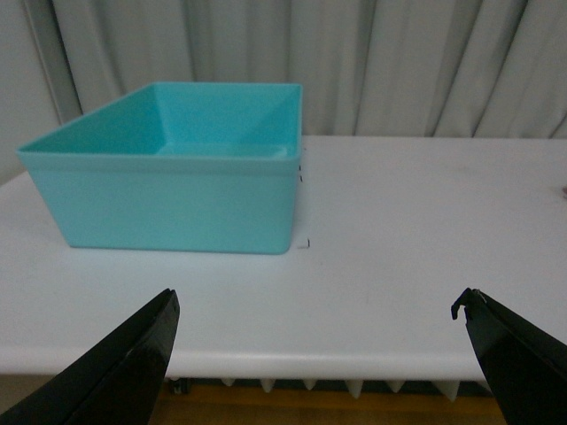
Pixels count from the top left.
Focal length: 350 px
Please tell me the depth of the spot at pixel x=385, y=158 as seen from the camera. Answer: ~0.605 m
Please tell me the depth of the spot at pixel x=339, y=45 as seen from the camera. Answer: ~0.561 m
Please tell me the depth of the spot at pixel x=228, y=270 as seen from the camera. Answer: ~0.347 m
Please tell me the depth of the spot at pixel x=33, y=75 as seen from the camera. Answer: ~0.529 m
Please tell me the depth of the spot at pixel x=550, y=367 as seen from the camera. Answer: ~0.070 m
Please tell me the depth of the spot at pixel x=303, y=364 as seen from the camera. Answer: ~0.265 m
